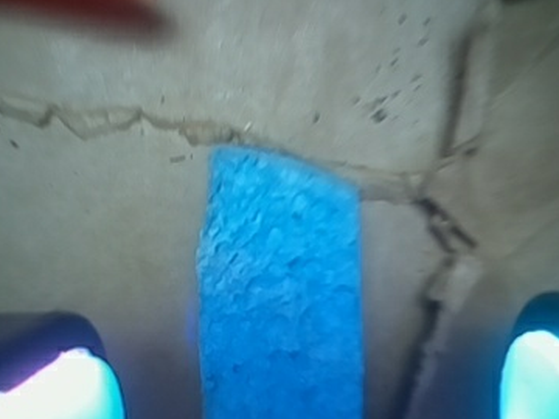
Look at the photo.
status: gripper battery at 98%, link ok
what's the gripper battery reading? The gripper battery is at 98%.
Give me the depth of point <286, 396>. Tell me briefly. About 3.7 inches from the camera.
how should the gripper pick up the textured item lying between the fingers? Close gently on its two long sides and avoid squeezing hard, since it may be soft.
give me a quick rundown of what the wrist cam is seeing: A bright blue, rough-textured piece lies on a worn grey surface with cracks running across it. Two glowing gripper fingertips show at the bottom corners, and something red and blurry pokes in at the top left.
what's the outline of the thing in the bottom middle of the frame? roughly rectangular, with a slanted top edge
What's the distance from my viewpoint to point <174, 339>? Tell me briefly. Estimated at 3.9 inches.
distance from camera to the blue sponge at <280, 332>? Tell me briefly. Roughly 3.7 inches from the viewpoint.
